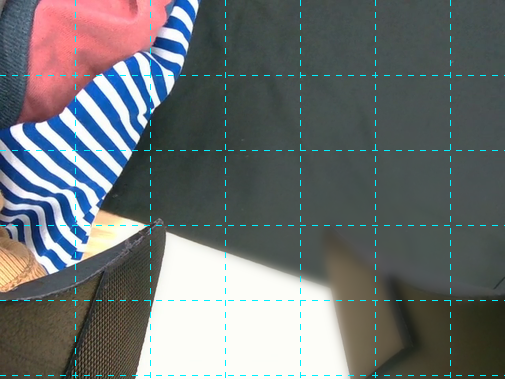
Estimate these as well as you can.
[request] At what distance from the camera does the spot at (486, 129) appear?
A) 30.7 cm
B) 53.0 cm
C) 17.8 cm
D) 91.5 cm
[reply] A
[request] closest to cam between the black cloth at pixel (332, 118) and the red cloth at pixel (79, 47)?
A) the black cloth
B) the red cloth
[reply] B
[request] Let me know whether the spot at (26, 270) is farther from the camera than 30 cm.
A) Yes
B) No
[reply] B
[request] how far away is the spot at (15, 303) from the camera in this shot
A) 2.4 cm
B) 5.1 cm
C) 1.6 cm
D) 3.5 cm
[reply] B
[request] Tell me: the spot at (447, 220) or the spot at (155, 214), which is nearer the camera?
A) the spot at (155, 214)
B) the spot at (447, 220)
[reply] A
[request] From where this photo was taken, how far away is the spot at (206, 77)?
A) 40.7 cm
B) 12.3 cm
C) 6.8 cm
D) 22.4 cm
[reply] D
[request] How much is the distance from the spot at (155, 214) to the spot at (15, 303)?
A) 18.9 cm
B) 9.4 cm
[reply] A
